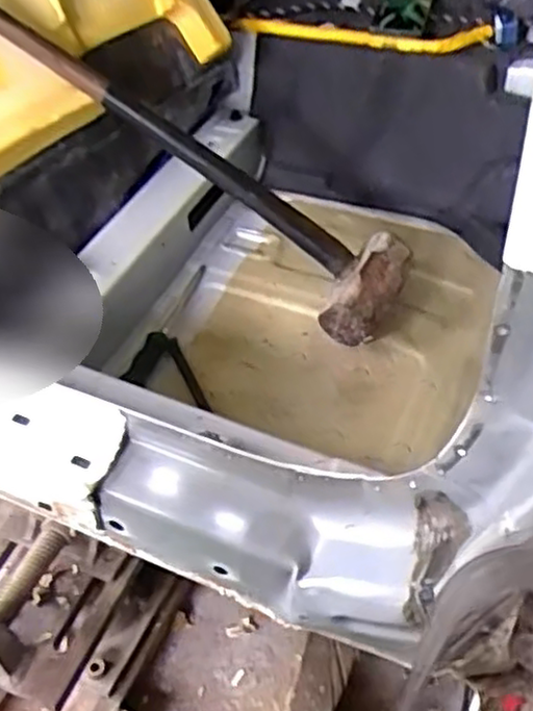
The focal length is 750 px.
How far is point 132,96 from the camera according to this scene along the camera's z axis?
941 mm

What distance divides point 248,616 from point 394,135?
0.720m

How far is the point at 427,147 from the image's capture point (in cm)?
105.8

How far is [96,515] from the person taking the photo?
0.725 metres

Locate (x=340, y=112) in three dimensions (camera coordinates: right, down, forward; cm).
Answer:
(11.1, -36.0, 112.6)

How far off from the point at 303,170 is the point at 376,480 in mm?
694

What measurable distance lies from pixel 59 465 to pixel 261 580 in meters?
0.216

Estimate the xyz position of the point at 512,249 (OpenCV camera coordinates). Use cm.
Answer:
(13.1, -5.6, 40.0)

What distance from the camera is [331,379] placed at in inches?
35.98

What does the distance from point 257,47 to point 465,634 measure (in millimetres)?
879

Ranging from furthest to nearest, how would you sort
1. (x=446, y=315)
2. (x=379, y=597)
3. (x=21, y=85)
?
(x=446, y=315), (x=21, y=85), (x=379, y=597)

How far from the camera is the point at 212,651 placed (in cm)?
103.9

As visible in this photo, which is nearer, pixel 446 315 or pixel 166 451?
pixel 166 451

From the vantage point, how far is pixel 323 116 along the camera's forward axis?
1.138m

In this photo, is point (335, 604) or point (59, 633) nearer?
point (335, 604)

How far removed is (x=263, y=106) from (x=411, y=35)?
24.6cm

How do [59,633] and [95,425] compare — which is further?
[59,633]

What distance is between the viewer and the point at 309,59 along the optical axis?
1.117 metres

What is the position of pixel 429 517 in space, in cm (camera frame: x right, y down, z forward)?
(12.6, 12.5, 57.7)

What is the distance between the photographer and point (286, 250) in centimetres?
104.3

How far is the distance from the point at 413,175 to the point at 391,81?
13.6cm

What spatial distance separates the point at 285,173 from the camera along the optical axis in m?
1.149

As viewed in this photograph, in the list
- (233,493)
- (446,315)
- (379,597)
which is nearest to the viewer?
(379,597)
